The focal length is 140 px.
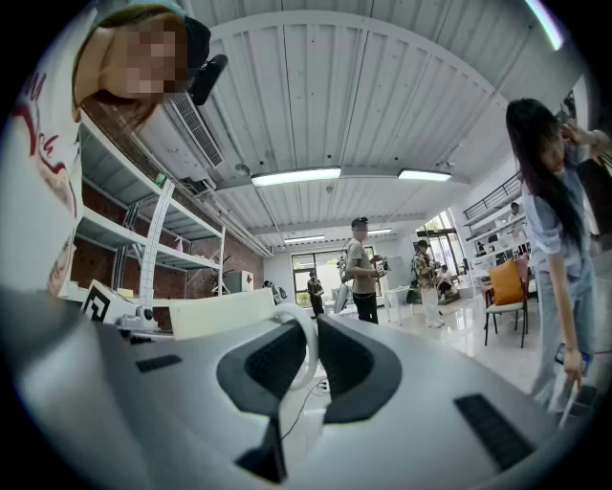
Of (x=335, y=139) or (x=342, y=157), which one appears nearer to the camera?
(x=335, y=139)

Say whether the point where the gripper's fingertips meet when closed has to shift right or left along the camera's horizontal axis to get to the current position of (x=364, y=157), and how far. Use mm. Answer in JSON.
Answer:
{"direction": "right", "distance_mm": 883}

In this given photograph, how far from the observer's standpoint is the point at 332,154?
1984 mm

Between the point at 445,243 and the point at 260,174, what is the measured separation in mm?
6851

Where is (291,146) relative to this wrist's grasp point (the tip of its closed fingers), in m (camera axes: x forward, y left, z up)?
(1.687, 0.267, 1.420)

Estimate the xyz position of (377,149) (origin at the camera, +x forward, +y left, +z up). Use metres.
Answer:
(1.903, -1.035, 1.476)

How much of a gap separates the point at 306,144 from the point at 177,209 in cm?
176.9

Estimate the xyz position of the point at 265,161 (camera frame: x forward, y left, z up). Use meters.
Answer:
(1.969, 0.690, 1.264)

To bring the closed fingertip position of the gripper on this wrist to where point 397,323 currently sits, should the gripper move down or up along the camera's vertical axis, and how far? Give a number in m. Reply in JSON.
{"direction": "down", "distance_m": 1.769}

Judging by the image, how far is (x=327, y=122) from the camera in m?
1.483

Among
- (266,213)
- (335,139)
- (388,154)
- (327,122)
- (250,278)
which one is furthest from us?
(266,213)

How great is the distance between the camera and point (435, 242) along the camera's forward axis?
483.2cm

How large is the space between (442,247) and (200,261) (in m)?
7.339

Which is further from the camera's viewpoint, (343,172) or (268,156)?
(343,172)

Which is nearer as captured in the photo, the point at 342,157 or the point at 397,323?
the point at 342,157

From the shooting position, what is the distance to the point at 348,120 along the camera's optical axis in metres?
1.455

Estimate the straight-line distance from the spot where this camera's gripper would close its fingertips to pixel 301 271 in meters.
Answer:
5.304

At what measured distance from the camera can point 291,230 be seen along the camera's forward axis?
13.288 ft

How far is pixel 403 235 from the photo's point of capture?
208.05 inches

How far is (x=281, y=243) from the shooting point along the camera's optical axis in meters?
5.334

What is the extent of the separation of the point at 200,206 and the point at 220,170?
75.4 cm

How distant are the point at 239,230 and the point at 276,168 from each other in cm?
177.7

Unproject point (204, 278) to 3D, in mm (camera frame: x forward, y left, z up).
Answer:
(2184, 1884, -612)

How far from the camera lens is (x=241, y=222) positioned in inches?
143.19

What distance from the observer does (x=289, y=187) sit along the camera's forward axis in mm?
2610

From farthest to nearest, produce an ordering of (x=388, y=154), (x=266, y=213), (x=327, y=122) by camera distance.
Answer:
(x=266, y=213) > (x=388, y=154) > (x=327, y=122)

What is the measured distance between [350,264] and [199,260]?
172.1 centimetres
